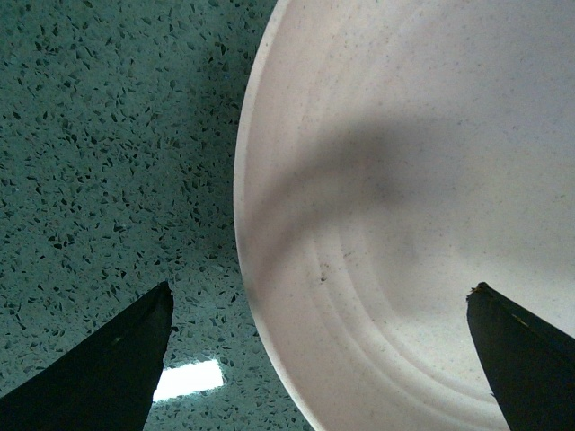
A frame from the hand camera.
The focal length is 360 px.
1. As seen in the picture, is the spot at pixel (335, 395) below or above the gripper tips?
below
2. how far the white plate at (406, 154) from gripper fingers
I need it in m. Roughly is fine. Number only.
0.06
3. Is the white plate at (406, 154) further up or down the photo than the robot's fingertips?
up
